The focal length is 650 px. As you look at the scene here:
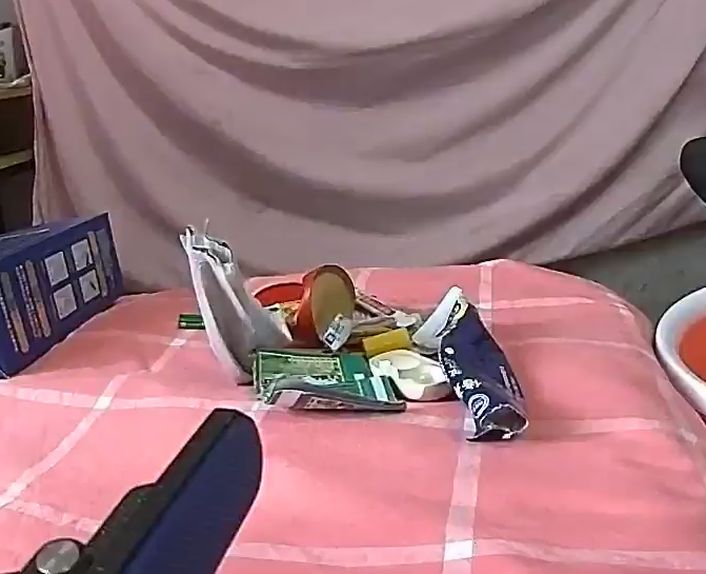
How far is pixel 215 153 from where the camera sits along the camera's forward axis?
50.48 inches

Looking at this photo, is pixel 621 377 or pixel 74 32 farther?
pixel 74 32

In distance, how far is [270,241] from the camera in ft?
4.34

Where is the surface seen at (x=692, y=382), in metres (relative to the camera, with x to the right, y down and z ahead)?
(0.197, 0.060, 0.341)

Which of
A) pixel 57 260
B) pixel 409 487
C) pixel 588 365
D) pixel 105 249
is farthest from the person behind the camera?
pixel 105 249

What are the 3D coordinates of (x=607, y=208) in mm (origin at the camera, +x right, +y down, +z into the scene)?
(494, -154, 1187)

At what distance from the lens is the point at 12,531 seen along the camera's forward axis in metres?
0.24

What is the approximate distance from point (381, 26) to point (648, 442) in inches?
41.79

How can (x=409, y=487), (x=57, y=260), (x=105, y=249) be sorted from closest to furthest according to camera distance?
(x=409, y=487)
(x=57, y=260)
(x=105, y=249)

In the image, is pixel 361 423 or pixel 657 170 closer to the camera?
pixel 361 423

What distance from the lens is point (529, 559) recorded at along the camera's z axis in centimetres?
19.6

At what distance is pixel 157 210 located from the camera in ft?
4.33

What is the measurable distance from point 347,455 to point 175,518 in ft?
0.65

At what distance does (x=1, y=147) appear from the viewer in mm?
1243

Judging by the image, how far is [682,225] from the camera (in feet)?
3.87

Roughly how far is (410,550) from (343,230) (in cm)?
110.2

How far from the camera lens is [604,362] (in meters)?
0.34

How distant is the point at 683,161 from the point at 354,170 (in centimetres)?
61.6

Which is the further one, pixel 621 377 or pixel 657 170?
pixel 657 170

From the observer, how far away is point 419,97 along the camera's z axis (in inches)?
47.59

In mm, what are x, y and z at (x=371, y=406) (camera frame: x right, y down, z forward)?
(8, 58, 317)

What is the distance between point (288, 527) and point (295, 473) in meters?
0.04

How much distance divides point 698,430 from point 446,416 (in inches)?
4.99
